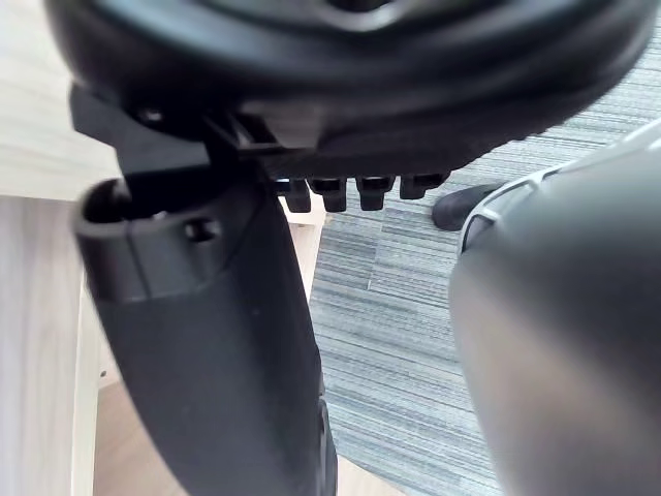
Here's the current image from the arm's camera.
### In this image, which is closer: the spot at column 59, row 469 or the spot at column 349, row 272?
spot at column 59, row 469

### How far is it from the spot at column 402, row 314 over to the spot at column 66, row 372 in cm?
50.1

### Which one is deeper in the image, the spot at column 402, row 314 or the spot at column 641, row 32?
spot at column 402, row 314

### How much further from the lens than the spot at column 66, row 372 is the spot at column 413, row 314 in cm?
39.0

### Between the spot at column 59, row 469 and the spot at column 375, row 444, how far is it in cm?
55.5

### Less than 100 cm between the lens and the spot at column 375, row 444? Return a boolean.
true

